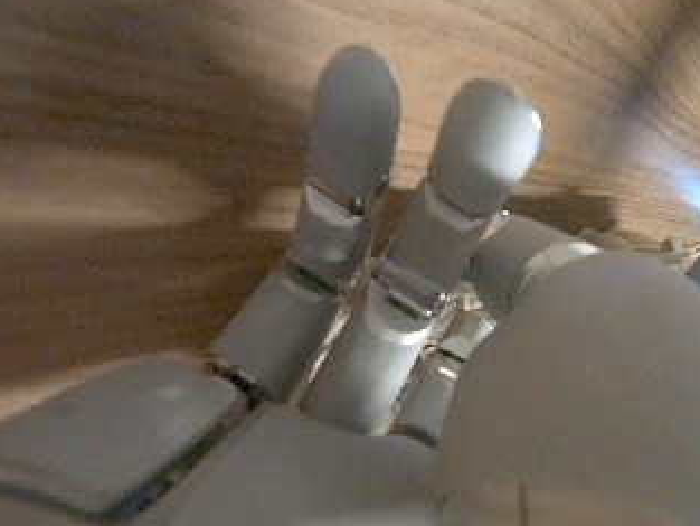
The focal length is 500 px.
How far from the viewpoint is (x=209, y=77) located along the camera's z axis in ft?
0.36

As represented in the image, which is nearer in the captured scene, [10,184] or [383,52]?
[10,184]

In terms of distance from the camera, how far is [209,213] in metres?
0.13

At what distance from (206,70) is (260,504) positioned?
7.8cm

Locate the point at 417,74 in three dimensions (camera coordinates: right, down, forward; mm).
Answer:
(19, -46, 138)

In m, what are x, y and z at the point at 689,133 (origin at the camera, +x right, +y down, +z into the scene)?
(0.218, -0.080, 0.290)

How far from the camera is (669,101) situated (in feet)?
0.79

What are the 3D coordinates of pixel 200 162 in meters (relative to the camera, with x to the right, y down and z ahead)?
(-0.030, -0.019, 0.122)

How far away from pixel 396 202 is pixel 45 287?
9.3 centimetres

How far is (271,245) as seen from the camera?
150 mm

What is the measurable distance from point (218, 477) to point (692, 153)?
1.235ft

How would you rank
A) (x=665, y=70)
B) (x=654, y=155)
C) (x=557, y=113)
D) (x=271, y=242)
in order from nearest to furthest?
(x=271, y=242), (x=557, y=113), (x=665, y=70), (x=654, y=155)

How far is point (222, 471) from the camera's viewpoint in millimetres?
67

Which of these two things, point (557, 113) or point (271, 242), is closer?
point (271, 242)

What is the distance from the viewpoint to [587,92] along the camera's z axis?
7.43 inches

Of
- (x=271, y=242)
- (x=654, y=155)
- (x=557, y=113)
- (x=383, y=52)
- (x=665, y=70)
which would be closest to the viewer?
(x=383, y=52)

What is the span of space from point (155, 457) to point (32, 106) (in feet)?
0.20

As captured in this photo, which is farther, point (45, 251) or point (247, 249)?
point (247, 249)

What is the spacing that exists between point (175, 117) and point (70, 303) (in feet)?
0.15

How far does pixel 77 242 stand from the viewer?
11.9cm

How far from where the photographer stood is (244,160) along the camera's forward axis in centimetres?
12.7

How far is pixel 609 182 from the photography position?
0.26m

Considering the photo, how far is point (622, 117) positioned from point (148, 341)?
0.695ft
